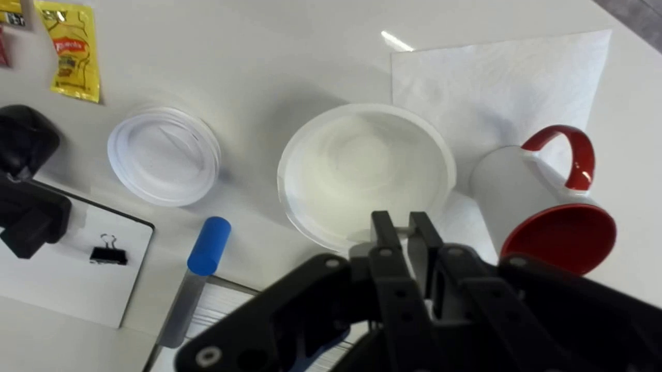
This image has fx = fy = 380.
need width of the blue cylinder
In cm, please. Roughly is fine.
3 cm
From the image, estimate how long the blue cylinder really is. In cm, please. Roughly is fine.
7 cm
How far is the blue cylinder at <214, 233> from the paper towel at <493, 91> (cm)? Roughly is fine.
30 cm
I need to know which is nearer the camera, the blue cylinder or the paper towel.
The paper towel
